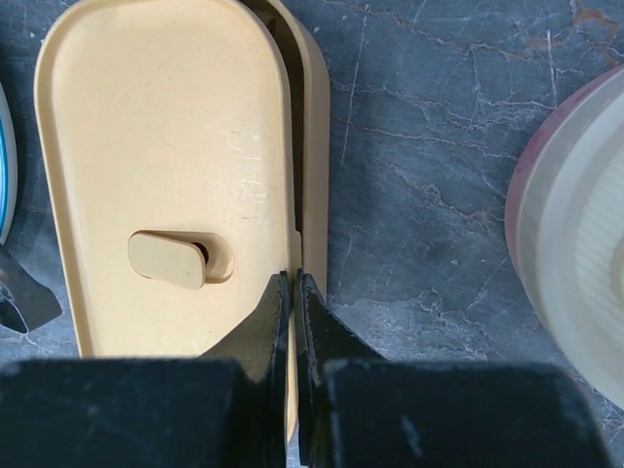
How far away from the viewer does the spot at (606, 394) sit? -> roughly 12.5 centimeters
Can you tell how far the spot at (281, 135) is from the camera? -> roughly 13.7 centimeters
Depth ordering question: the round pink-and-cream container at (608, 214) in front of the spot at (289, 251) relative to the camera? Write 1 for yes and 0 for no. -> 1
